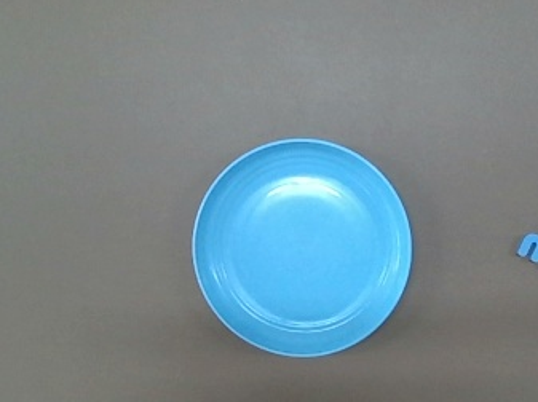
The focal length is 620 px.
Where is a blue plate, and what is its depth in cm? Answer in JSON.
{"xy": [304, 236], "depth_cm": 57.2}
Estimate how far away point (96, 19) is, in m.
0.56
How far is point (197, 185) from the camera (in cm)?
57.8
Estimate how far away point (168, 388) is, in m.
0.60
